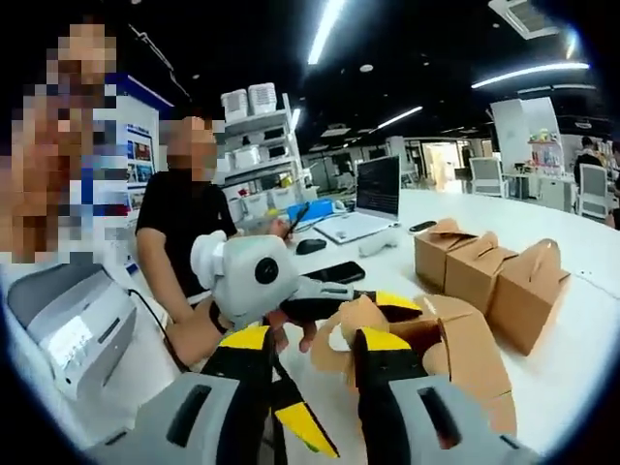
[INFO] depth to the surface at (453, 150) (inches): 170.7
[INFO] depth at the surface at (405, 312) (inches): 6.5
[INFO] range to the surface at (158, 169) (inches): 62.9
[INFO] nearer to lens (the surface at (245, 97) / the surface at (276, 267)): surface at (276, 267)
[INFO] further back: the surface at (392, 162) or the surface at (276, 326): surface at (392, 162)
